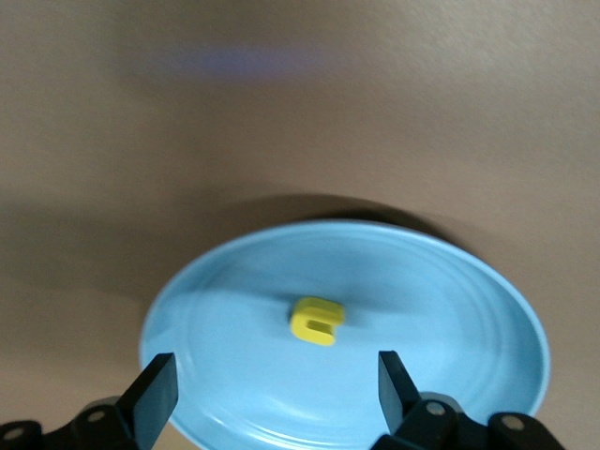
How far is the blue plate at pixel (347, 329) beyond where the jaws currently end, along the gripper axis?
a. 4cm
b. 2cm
b
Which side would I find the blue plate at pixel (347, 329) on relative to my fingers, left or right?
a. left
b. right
b
